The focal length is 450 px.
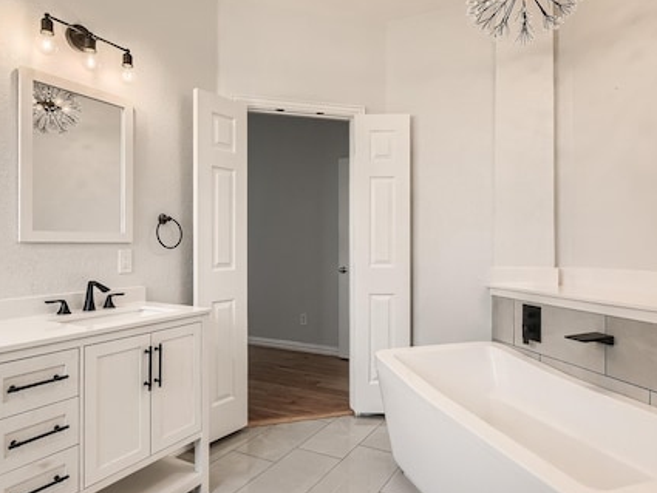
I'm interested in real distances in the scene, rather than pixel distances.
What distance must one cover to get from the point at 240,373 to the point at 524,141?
7.75 ft

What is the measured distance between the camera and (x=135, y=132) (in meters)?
2.50

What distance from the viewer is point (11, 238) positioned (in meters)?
1.93

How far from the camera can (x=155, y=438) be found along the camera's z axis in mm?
1962

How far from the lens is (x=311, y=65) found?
128 inches

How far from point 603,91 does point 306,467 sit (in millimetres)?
2671

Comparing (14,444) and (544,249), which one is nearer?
(14,444)

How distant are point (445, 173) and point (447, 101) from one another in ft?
1.68

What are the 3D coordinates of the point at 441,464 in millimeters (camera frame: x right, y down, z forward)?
(437, 839, 1731)

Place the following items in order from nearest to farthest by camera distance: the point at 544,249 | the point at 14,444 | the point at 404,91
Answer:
the point at 14,444, the point at 544,249, the point at 404,91

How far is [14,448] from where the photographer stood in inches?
58.0

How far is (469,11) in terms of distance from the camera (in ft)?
6.55

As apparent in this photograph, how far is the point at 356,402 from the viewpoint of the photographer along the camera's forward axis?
10.6 ft

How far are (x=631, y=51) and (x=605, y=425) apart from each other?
190 centimetres

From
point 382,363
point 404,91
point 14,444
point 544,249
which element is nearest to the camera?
point 14,444

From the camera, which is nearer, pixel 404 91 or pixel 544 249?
pixel 544 249

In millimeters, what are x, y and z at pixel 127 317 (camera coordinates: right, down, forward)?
(-902, 321, 2072)

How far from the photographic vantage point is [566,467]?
1.88 metres

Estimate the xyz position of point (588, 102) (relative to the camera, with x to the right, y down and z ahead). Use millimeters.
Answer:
(1519, -839, 2599)

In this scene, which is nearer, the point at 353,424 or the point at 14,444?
the point at 14,444

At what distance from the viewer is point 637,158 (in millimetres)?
2320

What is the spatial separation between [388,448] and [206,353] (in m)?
1.30

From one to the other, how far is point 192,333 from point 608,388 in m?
1.93
